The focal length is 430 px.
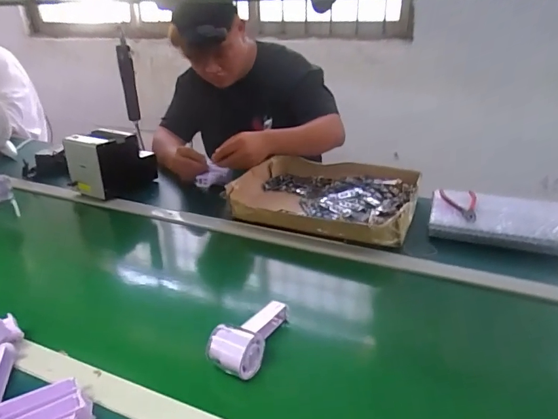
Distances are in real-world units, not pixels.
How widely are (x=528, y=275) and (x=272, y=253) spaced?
48.2 centimetres

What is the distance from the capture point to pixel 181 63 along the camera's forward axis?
237.3cm

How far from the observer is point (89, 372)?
0.561 m

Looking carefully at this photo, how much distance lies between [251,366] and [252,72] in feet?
2.970

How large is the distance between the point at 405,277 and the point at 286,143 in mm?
498

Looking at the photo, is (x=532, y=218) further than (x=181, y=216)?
No

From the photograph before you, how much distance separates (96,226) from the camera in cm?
112.8

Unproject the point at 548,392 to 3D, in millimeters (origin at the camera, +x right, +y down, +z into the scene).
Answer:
(487, 331, 769)

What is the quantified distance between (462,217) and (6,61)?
1.816 m

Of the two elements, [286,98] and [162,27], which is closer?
[286,98]

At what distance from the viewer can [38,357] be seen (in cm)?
58.8

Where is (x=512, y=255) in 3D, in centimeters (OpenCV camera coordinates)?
(43.8, 8.5, 79.8)

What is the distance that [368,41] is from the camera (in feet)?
6.936

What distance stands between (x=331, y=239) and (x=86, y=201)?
647 millimetres

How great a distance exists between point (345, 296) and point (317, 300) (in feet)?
0.554

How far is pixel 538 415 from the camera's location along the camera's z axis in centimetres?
77.8

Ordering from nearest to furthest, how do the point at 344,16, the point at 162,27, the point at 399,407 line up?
the point at 399,407, the point at 344,16, the point at 162,27

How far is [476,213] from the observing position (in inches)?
34.54

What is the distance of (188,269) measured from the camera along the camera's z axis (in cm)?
252.2

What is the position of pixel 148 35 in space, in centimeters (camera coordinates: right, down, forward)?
(-75.3, -101.0, 246.4)

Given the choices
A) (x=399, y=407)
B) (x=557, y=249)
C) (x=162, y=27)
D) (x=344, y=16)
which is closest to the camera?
(x=557, y=249)

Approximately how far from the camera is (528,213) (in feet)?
2.866
